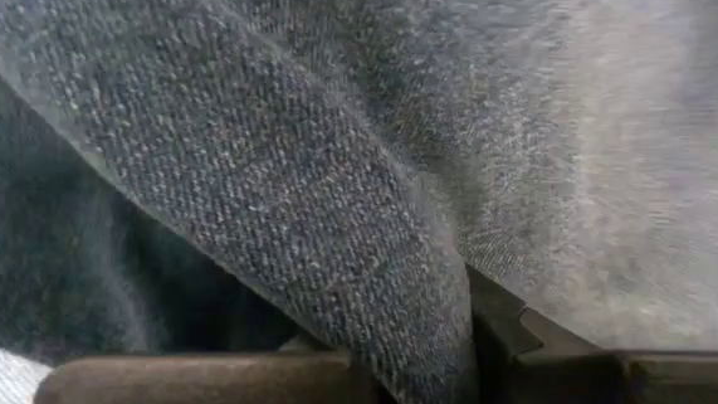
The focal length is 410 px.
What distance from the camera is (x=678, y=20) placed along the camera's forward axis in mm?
127

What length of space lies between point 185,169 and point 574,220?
11.6cm

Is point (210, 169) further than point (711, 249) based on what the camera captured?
No

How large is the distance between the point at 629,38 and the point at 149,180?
5.63 inches

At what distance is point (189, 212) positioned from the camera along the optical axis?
0.066 meters

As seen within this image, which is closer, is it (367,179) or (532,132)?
(367,179)

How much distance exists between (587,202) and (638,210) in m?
0.019

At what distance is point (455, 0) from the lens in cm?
11.2

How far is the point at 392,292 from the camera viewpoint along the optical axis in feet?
0.220

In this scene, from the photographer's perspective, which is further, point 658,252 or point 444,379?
point 658,252

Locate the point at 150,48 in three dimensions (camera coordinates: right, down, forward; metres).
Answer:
(-0.034, -0.025, 0.067)

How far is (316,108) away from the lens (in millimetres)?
71

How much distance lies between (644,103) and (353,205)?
0.387 feet

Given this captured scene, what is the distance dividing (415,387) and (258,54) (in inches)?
2.40

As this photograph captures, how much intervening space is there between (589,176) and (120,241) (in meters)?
0.136

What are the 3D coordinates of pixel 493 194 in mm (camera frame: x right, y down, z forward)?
(41, -2, 123)

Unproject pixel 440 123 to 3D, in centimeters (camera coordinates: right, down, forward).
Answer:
(2.4, -2.3, 11.8)

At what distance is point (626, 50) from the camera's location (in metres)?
0.127

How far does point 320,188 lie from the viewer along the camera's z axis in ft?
0.228

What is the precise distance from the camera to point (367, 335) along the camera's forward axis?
6.3cm

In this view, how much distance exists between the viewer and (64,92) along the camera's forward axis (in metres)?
0.065
